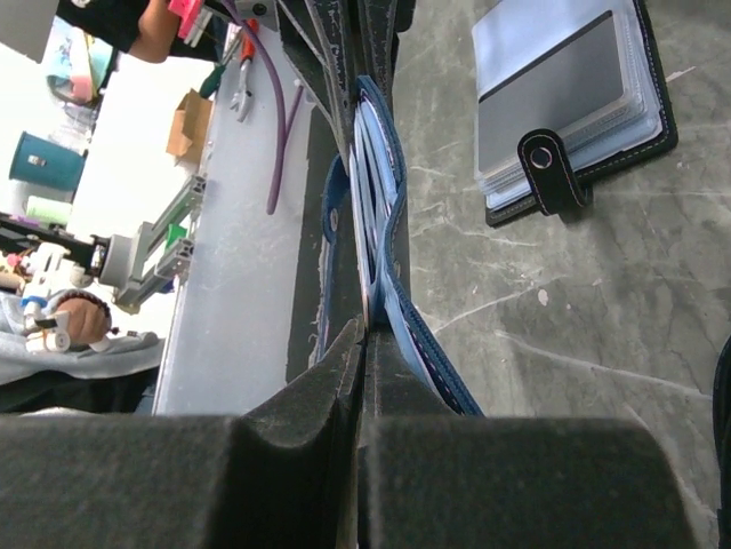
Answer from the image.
The offset in depth of the point at x=252, y=219 relative to the point at x=242, y=355 is 8 cm.
The picture puts the point at x=174, y=61 at a depth of 293 cm.
The distance from the camera to the point at x=58, y=197 is 253 cm.
